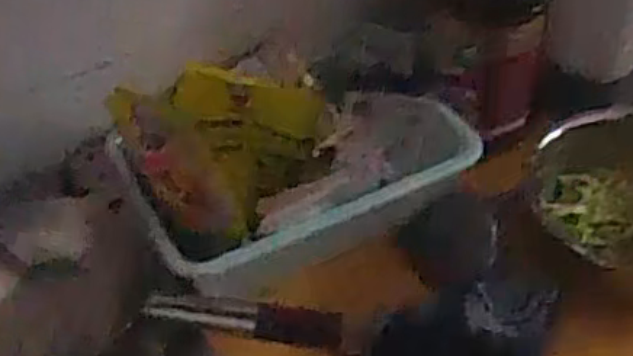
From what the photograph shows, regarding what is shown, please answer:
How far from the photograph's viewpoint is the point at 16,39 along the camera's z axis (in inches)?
35.38

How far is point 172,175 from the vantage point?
845 millimetres

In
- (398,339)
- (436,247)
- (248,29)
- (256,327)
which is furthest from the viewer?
(248,29)

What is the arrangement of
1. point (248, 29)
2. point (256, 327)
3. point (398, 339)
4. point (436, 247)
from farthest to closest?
1. point (248, 29)
2. point (436, 247)
3. point (398, 339)
4. point (256, 327)

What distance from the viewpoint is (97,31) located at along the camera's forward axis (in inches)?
36.66

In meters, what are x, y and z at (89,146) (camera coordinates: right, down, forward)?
(-0.260, -0.037, 0.935)

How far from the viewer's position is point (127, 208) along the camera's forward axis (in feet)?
2.78

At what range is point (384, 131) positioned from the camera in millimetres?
1004

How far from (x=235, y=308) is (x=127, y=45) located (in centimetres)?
38.1

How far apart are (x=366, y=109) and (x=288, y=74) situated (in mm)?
104

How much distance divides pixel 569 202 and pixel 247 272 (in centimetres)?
36.3

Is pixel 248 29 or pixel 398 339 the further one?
pixel 248 29

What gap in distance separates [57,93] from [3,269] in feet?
0.82

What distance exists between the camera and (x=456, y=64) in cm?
96.5

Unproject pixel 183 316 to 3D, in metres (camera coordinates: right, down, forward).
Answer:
(-0.119, 0.124, 0.732)

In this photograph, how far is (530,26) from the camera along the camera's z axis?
0.94 meters

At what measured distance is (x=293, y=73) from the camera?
3.309 feet

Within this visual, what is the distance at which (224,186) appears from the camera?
860 millimetres

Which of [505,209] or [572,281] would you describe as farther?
[505,209]

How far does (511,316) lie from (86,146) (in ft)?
1.63

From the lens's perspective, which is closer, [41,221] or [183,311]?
[183,311]

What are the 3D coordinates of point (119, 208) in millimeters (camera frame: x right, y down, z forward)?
(-204, 32, 848)

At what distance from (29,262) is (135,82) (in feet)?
0.89
